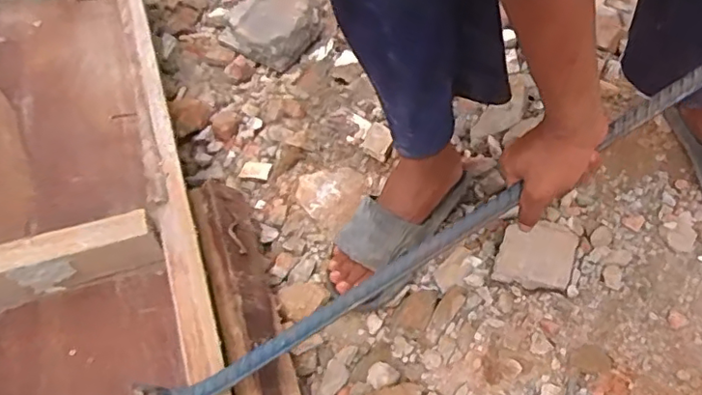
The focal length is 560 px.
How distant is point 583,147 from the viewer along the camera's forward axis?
473mm

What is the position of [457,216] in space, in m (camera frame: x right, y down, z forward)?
(0.146, 0.026, 0.739)

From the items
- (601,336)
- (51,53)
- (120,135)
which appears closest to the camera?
(601,336)

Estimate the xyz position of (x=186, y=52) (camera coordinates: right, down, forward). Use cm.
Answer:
(-26.4, -24.6, 105.9)

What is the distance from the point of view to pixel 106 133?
0.87 m

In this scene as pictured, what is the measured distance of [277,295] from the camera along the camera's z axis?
0.71m

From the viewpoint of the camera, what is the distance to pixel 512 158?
1.668 feet

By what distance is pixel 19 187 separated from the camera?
81.5 centimetres

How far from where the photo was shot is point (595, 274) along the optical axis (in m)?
0.63

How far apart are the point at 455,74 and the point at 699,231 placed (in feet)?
1.23

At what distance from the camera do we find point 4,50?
38.60 inches

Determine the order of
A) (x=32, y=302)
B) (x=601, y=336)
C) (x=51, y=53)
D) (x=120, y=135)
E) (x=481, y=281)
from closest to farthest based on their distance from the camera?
(x=601, y=336) < (x=481, y=281) < (x=32, y=302) < (x=120, y=135) < (x=51, y=53)

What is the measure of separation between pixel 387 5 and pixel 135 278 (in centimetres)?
44.3

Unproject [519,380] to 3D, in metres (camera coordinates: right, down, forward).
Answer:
(0.182, 0.198, 0.572)

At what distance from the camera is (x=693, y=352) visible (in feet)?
1.82

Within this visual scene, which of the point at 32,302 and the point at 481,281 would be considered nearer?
the point at 481,281

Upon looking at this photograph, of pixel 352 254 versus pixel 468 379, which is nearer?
pixel 468 379

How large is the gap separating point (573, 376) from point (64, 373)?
20.92 inches

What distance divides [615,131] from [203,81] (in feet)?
2.36

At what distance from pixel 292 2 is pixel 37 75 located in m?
0.39

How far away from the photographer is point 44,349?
26.46 inches

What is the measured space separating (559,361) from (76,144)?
0.70m

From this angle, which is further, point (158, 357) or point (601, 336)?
point (158, 357)
